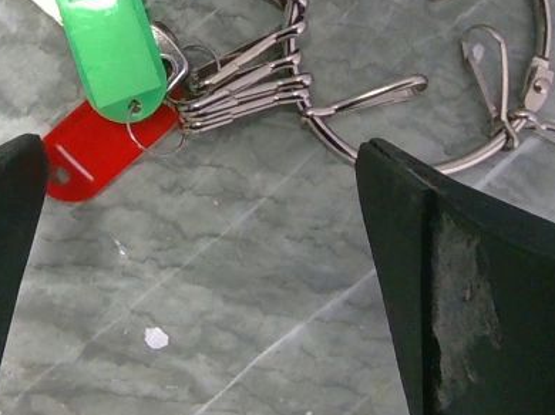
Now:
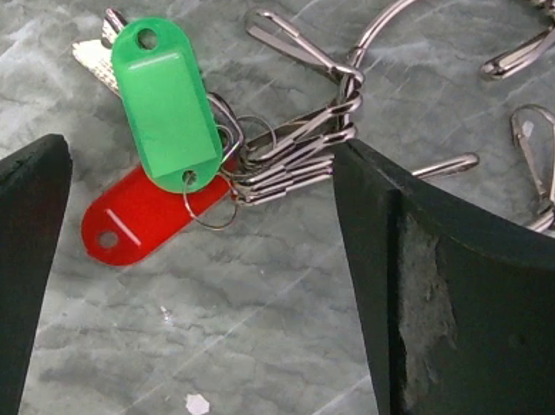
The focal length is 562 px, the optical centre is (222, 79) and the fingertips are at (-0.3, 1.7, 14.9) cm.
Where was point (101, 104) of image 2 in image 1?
[46, 36]
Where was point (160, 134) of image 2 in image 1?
[104, 65]
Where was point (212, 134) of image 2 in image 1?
[157, 64]
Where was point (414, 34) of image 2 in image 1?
out of view
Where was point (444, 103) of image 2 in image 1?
[392, 27]
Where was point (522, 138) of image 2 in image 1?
[473, 61]
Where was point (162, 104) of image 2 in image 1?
[106, 35]
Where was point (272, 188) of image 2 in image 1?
[218, 114]
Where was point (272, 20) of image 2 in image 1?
out of view
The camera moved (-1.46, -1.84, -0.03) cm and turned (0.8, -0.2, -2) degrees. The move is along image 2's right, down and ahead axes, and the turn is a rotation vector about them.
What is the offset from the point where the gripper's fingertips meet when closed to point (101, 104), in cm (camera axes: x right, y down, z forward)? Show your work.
Same point in image 1: (46, 36)
Lens distortion: small
Corrected for the turn = (46, 36) rotated by (-0.8, 0.2, 2) degrees = (50, 38)
Parallax in y = 38 - 104 = -66 px
Pixels from centre = 38 - 79 = -41 px
Depth = (focal length * move down - pixels from centre * move ahead) / parallax = (562 * (-1.84) - (-41) * (-0.03)) / (-66) = (-1034.08 - 1.23) / (-66) = -1035.31 / (-66) = 15.7 cm
Right of the camera = (x - centre x) * depth / focal length = (101 - 222) * 15.7 / 562 = -3.4 cm
Down from the camera = (y - centre y) * depth / focal length = (104 - 79) * 15.7 / 562 = 0.7 cm
Offset = (right, down, depth) - fingertips = (-3.4, 0.7, 15.7) - (-0.3, 1.7, 14.9) = (-3.1, -1.0, 0.8) cm
Is that point where the fingertips would close? maybe
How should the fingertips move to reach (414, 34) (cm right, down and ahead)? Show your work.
Same point in image 1: out of view, so can't triangulate
Estimated depth ~ 16.4 cm
Right of the camera = (x - centre x) * depth / focal length = (414 - 222) * 16.4 / 562 = 5.6 cm
Down from the camera = (y - centre y) * depth / focal length = (34 - 79) * 16.4 / 562 = -1.3 cm
Offset = (right, down, depth) - fingertips = (5.6, -1.3, 16.4) - (-0.3, 1.7, 14.9) = (5.9, -3.0, 1.5) cm
Is that point where the fingertips would close? no
